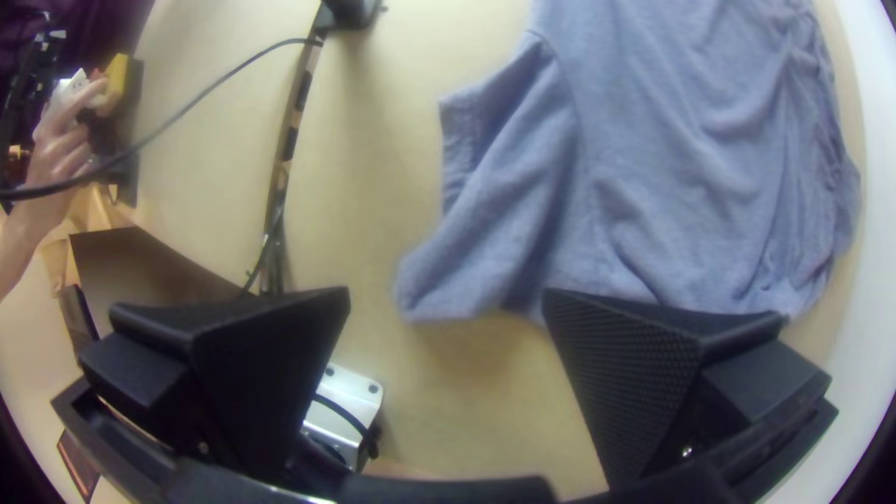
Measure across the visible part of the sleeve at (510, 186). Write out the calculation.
Physical size ≈ 8.4 cm
Edge pixels: (443, 170), (566, 201)
Size in pixels = √((566 - 443)² + (201 - 170)²) = 127 px
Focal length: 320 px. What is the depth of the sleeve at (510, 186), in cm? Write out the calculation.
Depth = focal length · physical size / size in pixels = 320 · 8.4 / 127 = 21.2 cm
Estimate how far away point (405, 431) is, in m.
0.231
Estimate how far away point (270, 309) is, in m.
0.061
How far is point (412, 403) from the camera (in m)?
0.228
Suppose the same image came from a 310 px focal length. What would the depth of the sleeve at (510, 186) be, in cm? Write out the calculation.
Depth = focal length · physical size / size in pixels = 310 · 8.4 / 127 = 20.5 cm
